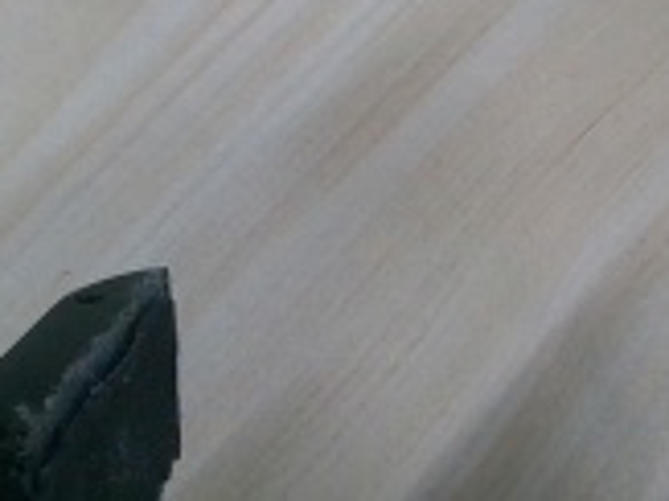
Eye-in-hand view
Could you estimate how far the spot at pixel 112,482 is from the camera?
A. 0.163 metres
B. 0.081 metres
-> B. 0.081 metres
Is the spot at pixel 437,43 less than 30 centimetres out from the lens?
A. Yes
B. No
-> A. Yes
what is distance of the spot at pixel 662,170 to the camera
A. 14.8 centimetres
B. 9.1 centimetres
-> A. 14.8 centimetres
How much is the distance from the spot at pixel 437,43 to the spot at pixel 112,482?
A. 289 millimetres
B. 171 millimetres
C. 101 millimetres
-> C. 101 millimetres
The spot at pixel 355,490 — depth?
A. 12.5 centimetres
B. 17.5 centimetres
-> A. 12.5 centimetres
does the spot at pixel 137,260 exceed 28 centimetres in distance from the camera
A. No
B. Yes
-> A. No
